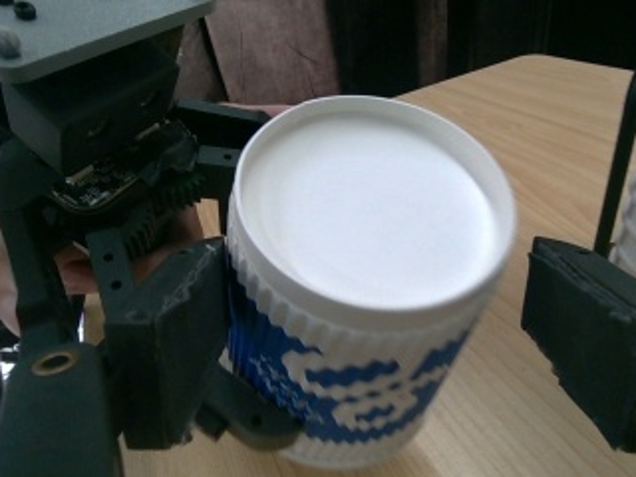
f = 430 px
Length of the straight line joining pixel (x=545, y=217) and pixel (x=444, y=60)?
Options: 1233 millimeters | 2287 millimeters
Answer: 1233 millimeters
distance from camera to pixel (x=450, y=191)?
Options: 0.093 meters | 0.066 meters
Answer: 0.093 meters
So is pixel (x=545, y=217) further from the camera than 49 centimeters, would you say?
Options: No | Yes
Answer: No
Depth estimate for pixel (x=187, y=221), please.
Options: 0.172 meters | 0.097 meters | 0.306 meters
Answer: 0.172 meters
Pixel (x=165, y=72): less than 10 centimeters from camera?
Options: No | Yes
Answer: No
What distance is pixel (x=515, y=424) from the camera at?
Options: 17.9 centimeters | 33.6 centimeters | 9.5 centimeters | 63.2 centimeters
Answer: 17.9 centimeters
